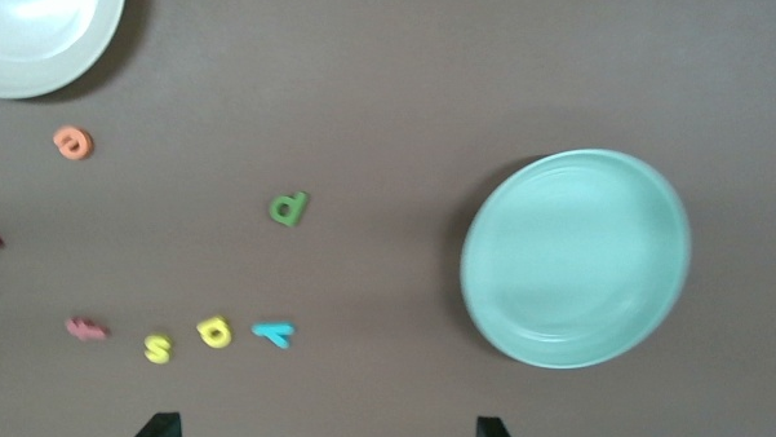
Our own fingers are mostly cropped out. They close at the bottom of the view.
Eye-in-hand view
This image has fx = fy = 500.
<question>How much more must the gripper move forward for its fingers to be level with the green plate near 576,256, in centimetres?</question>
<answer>29.1cm.</answer>
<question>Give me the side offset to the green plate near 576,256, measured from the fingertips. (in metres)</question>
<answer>Right 0.205m.</answer>
